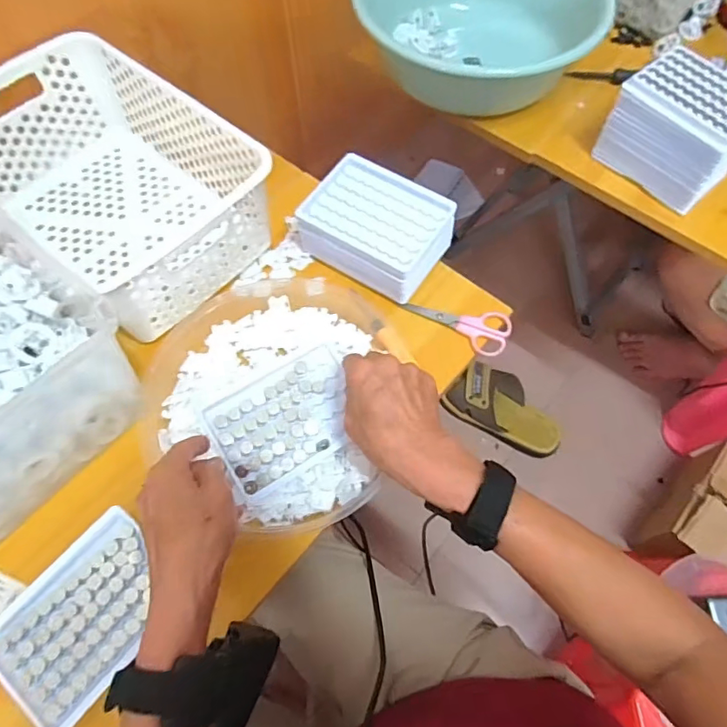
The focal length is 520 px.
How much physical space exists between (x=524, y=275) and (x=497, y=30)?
0.627m

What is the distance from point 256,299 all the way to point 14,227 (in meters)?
0.293

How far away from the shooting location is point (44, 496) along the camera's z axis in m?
0.442

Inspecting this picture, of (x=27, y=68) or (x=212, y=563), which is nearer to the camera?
(x=212, y=563)

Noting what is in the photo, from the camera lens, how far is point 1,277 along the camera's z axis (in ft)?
1.533

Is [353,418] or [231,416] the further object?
[231,416]

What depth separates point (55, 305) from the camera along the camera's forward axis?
0.476 metres

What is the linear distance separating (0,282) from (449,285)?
1.368ft

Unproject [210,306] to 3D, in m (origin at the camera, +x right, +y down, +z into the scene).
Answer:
(-0.154, -0.058, 0.532)

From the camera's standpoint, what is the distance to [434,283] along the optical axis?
0.553 m

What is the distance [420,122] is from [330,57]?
25.3 centimetres

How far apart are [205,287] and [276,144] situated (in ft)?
1.953

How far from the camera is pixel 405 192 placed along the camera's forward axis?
0.521 m

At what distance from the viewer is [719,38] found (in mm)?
684

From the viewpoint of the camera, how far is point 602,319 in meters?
1.080

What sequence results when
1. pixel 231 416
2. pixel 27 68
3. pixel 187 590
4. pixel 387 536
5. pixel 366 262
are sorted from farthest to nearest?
pixel 387 536 > pixel 27 68 > pixel 366 262 > pixel 231 416 > pixel 187 590

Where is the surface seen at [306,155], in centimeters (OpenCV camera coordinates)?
(-11.6, -42.8, 107.4)

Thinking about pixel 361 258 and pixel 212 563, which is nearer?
pixel 212 563

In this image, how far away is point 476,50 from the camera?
695 millimetres

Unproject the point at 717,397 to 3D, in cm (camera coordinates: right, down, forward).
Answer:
(59.8, 5.8, 85.0)

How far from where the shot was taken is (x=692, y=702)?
270 millimetres

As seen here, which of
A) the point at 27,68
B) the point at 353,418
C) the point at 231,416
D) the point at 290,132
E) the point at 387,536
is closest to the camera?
the point at 353,418

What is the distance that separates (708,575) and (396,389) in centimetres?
52.3
